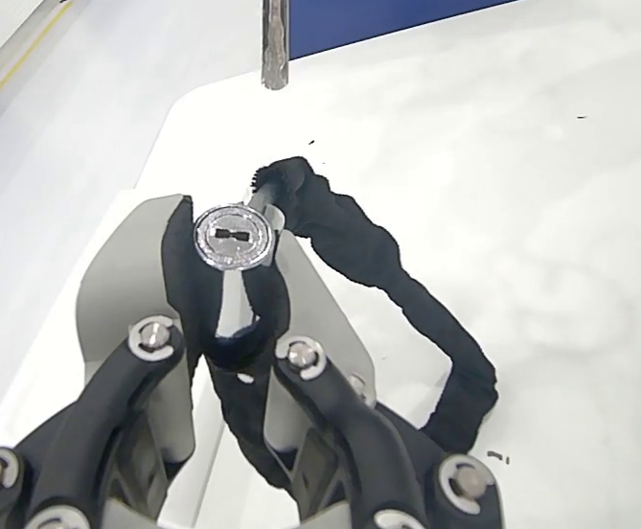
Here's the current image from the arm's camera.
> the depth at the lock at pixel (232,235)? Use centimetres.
10.3
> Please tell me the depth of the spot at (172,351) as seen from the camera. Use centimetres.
7.7
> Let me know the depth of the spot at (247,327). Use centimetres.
10.5
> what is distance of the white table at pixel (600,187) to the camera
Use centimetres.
39.3
